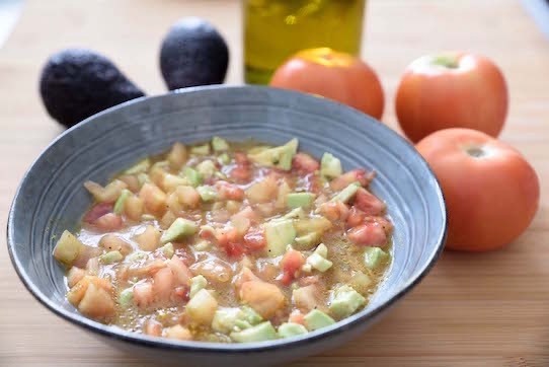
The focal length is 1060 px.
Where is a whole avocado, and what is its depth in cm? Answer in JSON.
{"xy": [82, 85], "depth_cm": 72.4}
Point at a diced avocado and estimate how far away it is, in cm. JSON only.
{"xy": [235, 318], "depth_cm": 55.1}
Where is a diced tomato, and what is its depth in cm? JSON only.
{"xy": [351, 178], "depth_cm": 65.0}
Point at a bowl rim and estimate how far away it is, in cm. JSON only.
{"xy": [219, 346], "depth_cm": 50.1}
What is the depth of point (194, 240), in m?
0.608
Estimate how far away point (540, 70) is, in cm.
84.2
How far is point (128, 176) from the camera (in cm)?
65.9
